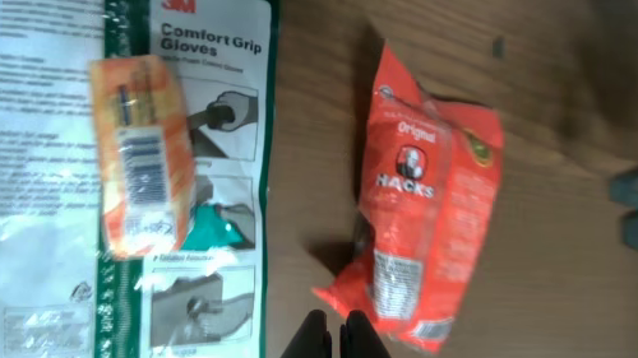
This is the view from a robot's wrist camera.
Measure how far the spot at pixel (229, 1) and the spot at pixel (14, 245) are from each other. Give it in mm. Roughly is fine.
Answer: 154
Pick the farther one: the spot at pixel (14, 245) or the spot at pixel (229, 1).
Answer: spot at pixel (229, 1)
Given 100 mm, is the spot at pixel (138, 345) nearer the camera than that? Reply YES or NO.
Answer: NO
Depth estimate for the spot at pixel (232, 310), please. Give it in mm. Roughly is fine.
Answer: 214
Work out how far the spot at pixel (401, 111) is from the camera's viewpoint. Give it in mm. Roughly is fine.
Answer: 209
Depth of the spot at pixel (221, 254) from the viewer, in mm? Roughly is fine.
Answer: 212
Tell me how far into the scene the spot at pixel (27, 71) sits, measured from the camera. Give it in mm. Roughly is fine.
Answer: 189
